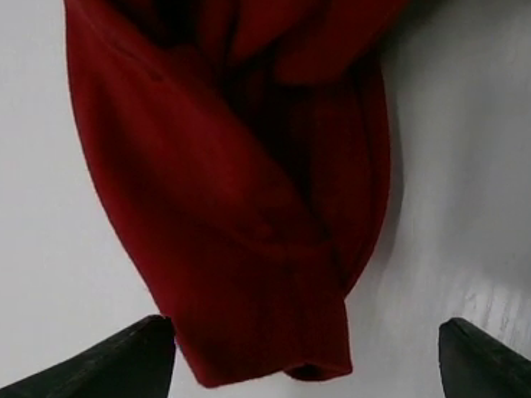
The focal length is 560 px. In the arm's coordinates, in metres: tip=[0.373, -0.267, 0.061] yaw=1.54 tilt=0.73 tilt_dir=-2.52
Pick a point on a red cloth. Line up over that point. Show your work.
Red cloth: at (223, 26)
Going straight down, the gripper lands at: (337, 296)
Gap right in the image ≈ -0.020 m
Gap up in the image ≈ 0.074 m
Image right, in the arm's axes = (cos(yaw), sin(yaw)) = (cos(1.54), sin(1.54)) = (0.031, 1.000)
Image up, in the arm's axes = (-sin(yaw), cos(yaw)) = (-1.000, 0.031)
Move = gap right * image right + gap up * image up = -0.020 * (0.031, 1.000) + 0.074 * (-1.000, 0.031) = (-0.075, -0.018) m
Target = tip + move = (0.373, -0.267) + (-0.075, -0.018) = (0.298, -0.285) m
Distance to move = sqrt((-0.075)^2 + (-0.018)^2) = 0.077 m
Already lined up (within 0.02 m)? 0.077 >= 0.02, so no
